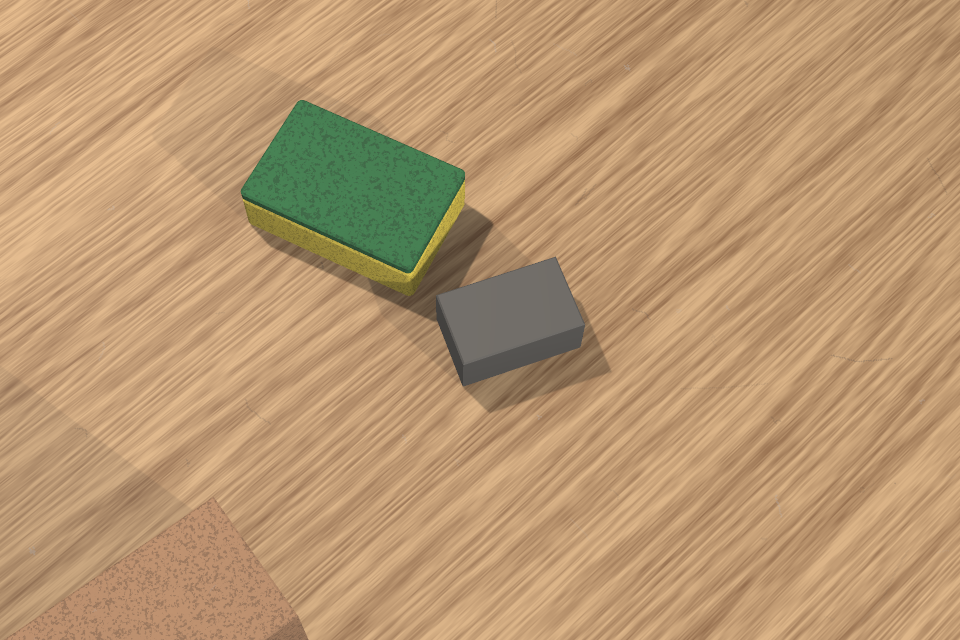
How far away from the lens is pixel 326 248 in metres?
0.674

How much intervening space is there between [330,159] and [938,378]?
0.301m

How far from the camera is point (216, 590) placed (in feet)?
1.807

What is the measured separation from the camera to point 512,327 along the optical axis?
644mm

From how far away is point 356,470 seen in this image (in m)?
0.644

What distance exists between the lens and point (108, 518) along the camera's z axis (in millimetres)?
633

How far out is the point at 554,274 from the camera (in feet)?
2.149

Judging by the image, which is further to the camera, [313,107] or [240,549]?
[313,107]

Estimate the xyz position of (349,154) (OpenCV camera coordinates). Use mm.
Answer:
(-61, -78, 674)

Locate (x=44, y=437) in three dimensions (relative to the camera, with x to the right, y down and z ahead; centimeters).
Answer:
(-19.6, 5.3, 64.8)

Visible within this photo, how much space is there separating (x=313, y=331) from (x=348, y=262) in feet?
0.119

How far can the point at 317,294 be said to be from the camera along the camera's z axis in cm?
67.9

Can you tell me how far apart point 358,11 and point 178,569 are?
32.4 cm

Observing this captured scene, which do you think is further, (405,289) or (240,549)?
(405,289)

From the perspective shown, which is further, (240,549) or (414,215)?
(414,215)

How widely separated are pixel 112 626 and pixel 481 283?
0.725 feet

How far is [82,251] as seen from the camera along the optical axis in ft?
2.250

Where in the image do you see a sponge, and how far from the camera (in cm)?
[354,196], 66.5 cm
